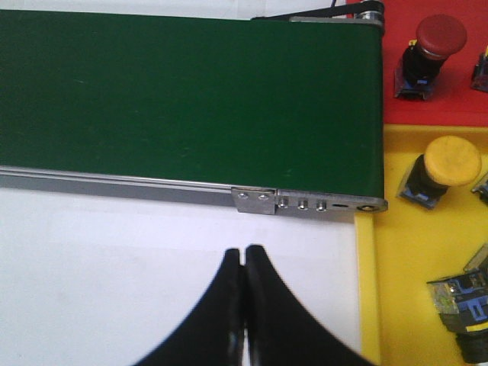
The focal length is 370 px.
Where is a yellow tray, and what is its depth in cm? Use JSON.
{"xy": [422, 245], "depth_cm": 32.1}
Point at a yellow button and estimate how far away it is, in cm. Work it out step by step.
Position in the image: (453, 159)
Endpoints: (425, 160), (480, 160)
Apparent size = 480 - 425 = 55 px
Real size ≈ 3.7 cm
Distance from the camera = focal length × real size / apparent size = 370 × 3.7 / 55 = 24.9 cm
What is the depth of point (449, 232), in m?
0.32
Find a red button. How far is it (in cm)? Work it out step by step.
Position in the image: (441, 33)
Endpoints: (418, 24), (463, 45)
Apparent size = √((463 - 418)² + (45 - 24)²) = 50 px
Real size ≈ 3.8 cm
Distance from the camera = focal length × real size / apparent size = 370 × 3.8 / 50 = 28.1 cm
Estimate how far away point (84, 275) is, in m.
0.33
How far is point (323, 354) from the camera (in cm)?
6.2
